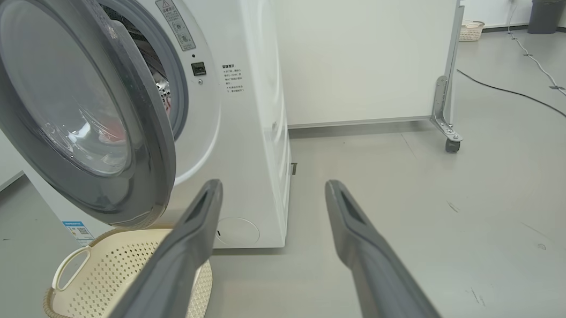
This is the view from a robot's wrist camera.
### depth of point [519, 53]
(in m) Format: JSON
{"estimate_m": 1.717}

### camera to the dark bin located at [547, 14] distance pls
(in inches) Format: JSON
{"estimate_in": 76.9}

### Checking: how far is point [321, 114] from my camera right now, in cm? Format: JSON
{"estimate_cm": 103.8}

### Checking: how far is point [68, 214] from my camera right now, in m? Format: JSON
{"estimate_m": 0.591}

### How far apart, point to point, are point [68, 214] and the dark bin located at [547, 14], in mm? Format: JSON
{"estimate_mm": 3025}

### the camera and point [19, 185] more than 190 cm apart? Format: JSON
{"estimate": false}

